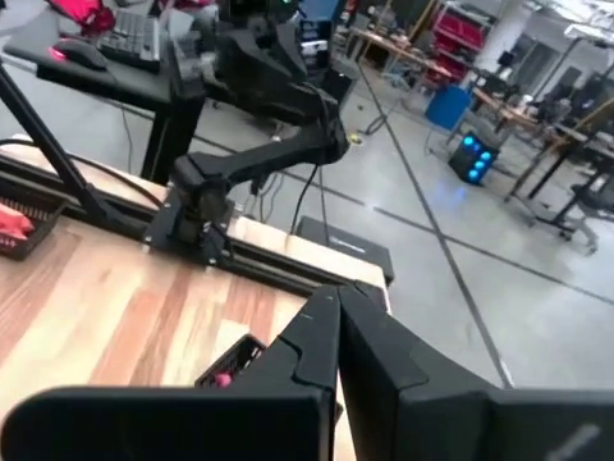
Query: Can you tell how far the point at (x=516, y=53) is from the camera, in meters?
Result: 5.206 m from the camera.
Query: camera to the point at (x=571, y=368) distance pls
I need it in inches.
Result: Maybe 107.3 in.
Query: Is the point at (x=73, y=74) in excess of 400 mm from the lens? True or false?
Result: True.
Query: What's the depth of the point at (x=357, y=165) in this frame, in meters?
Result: The point at (x=357, y=165) sits about 3.972 m away.
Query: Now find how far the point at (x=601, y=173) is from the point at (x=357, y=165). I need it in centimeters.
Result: That's roughly 271.5 cm.
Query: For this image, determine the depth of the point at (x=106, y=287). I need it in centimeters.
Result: I'd estimate 57.2 cm.
